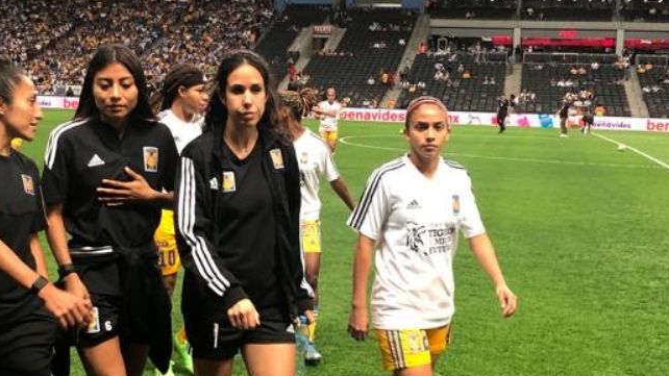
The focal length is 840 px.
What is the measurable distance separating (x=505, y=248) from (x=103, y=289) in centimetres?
870

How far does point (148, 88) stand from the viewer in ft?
14.3

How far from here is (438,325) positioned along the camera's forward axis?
4.32 metres

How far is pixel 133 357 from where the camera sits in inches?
166

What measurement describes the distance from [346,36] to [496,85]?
14.2 meters

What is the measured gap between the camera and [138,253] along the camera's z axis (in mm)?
4033

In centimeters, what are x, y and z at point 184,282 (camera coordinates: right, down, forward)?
(-72, 46, 403)

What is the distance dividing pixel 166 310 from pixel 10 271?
3.35 ft

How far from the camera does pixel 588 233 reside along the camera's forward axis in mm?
13152

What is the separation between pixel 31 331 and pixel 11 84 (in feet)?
3.54

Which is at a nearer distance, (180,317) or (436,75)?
(180,317)

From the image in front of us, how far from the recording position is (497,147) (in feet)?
96.5

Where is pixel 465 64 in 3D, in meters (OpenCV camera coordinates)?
(8.80, -8.35, 57.41)

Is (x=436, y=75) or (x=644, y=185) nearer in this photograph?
(x=644, y=185)

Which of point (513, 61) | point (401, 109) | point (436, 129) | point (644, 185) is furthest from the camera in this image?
point (513, 61)

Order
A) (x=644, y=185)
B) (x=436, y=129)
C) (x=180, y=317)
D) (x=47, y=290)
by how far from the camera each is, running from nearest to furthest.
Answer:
(x=47, y=290)
(x=436, y=129)
(x=180, y=317)
(x=644, y=185)

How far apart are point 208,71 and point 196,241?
2059 inches

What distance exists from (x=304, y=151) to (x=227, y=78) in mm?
2916

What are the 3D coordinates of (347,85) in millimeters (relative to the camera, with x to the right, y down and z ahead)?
(819, -6523, 54040)

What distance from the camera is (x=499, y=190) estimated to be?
18.0m

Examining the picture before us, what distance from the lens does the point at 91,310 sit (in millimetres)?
3552

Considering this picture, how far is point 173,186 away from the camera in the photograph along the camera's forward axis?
4.22 meters

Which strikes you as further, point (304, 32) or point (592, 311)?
point (304, 32)
